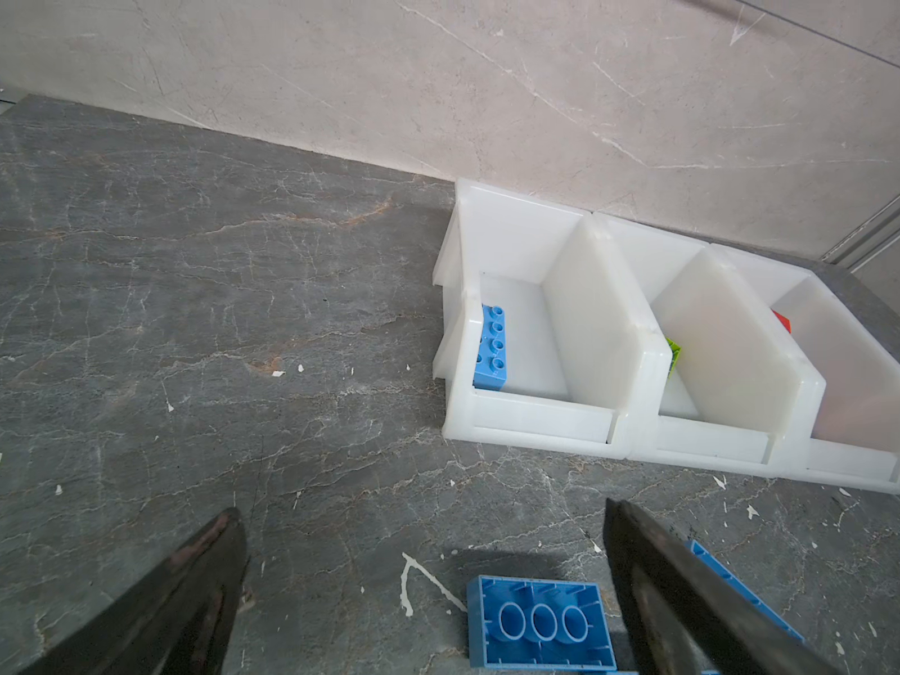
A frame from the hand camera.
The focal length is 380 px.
Question: For the fingers to point straight at the blue block located at (538, 624), how much horizontal and vertical travel is needed in cm?
Answer: Move 5.3 centimeters right and 11.8 centimeters down.

Question: Still short of the blue block located at (538, 624) after the jaws advance 6 centimeters straight ahead? True or false?
Answer: false

